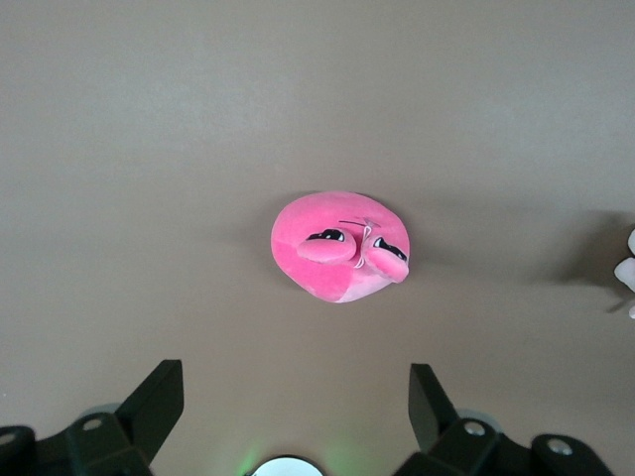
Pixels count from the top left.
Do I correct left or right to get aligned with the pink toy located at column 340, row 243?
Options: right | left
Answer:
right
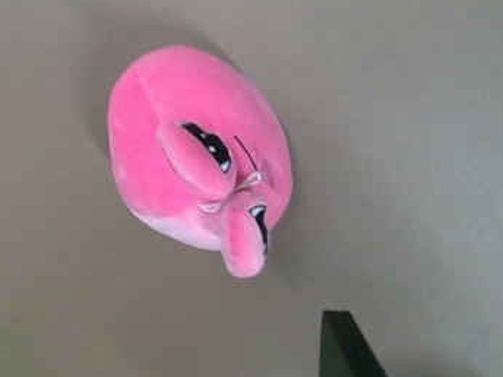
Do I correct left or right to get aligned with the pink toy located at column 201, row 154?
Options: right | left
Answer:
right
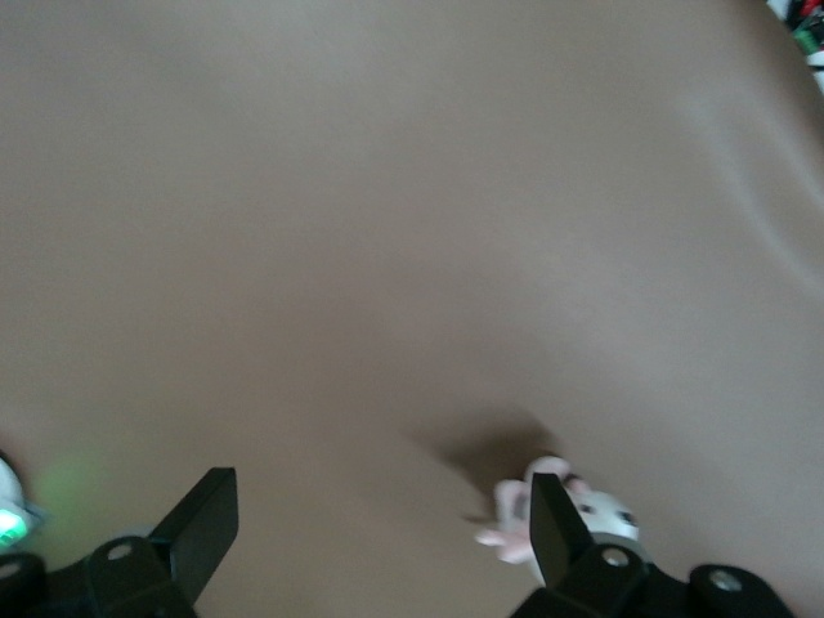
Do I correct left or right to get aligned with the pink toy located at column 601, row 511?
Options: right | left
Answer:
right
